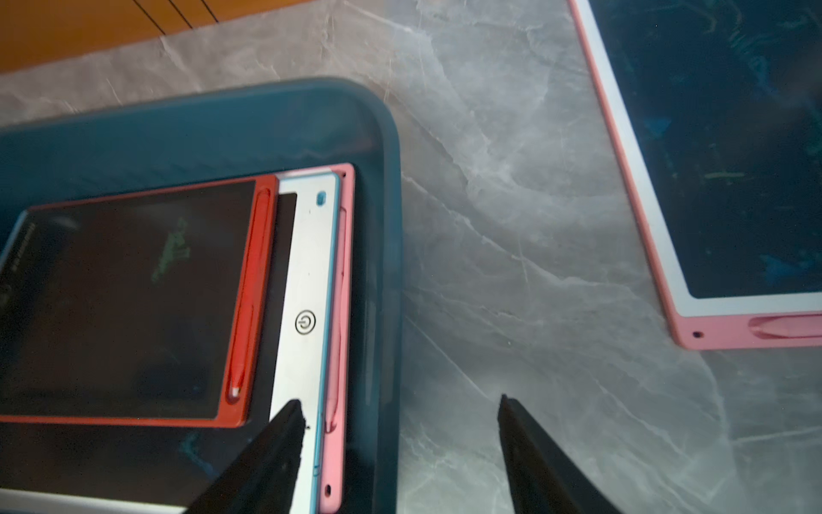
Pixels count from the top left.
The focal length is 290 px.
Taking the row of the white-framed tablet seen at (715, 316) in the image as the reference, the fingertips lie below it.
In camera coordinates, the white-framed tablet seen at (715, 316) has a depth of 153 mm.
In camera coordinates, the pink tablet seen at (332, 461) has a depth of 144 mm.
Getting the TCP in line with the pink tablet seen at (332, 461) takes 36 mm to the left and 65 mm down.
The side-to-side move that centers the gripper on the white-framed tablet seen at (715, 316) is 166 mm to the right.
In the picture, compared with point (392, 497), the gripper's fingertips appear higher.
